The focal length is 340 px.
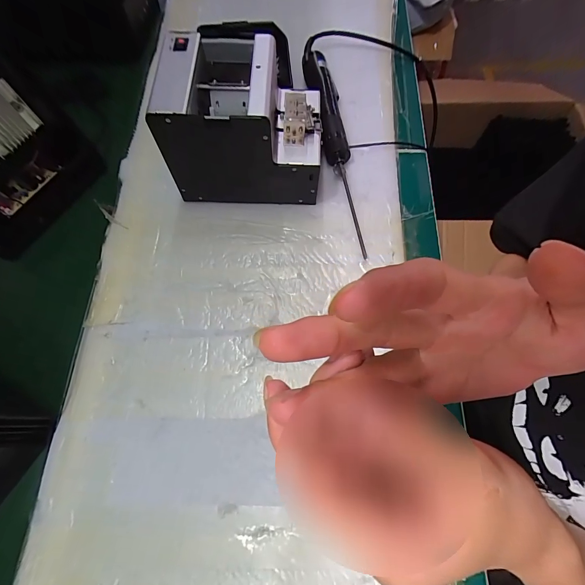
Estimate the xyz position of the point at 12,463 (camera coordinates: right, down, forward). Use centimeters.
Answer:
(-28.1, 17.1, 33.7)

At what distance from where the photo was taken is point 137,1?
1.850 ft

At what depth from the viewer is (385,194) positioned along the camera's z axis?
1.525ft

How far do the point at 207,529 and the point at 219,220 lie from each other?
0.35 m

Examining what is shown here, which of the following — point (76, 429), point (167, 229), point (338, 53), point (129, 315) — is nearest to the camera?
point (76, 429)

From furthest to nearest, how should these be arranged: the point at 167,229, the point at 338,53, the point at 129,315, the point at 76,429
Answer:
1. the point at 338,53
2. the point at 167,229
3. the point at 129,315
4. the point at 76,429

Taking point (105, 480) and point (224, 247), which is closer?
point (105, 480)

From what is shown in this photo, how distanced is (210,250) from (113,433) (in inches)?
9.15

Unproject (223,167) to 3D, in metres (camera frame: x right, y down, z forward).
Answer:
(-0.080, -0.144, 0.388)

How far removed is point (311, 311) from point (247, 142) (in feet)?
0.66

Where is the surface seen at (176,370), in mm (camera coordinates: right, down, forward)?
(-130, 88, 377)

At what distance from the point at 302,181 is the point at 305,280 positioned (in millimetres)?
122

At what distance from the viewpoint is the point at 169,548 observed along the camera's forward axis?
0.32 metres

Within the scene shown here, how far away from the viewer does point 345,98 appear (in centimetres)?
53.8

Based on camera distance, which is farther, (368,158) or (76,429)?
(368,158)

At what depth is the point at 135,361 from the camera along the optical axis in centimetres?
38.2

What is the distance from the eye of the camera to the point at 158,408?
362 mm

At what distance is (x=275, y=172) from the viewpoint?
1.305ft

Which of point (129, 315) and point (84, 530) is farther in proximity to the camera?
point (129, 315)

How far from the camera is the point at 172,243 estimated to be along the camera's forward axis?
1.441 ft

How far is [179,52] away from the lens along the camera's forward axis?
0.36 meters

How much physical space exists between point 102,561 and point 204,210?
391mm

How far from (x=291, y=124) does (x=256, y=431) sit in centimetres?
34.5
